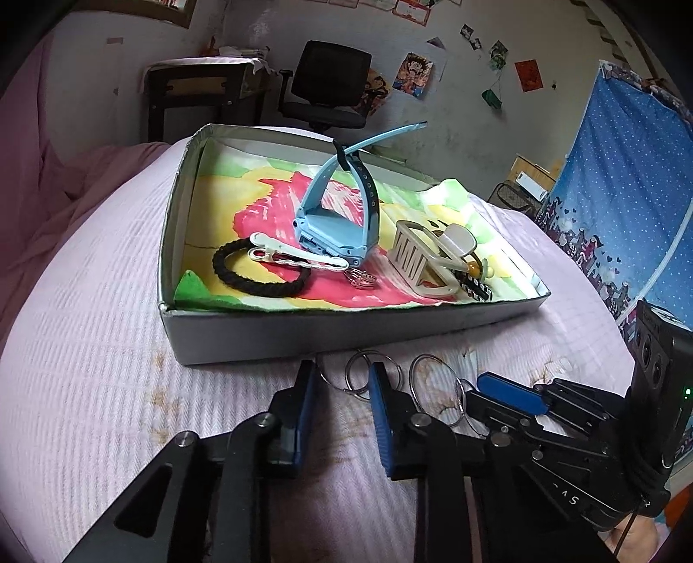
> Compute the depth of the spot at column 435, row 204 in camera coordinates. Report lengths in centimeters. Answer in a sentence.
Relative to the camera, the spot at column 435, row 204 sits at a depth of 35.7 centimeters.
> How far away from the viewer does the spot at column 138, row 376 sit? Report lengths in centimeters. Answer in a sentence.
From the viewpoint of this photo, the spot at column 138, row 376 is 7.9 centimeters away.
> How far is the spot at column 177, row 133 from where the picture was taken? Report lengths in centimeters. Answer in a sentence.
The spot at column 177, row 133 sits 88.1 centimeters from the camera.
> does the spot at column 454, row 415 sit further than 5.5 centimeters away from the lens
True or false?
True.
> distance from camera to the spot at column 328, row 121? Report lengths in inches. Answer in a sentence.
From the lens, the spot at column 328, row 121 is about 48.9 inches away.
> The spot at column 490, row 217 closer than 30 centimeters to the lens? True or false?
False.
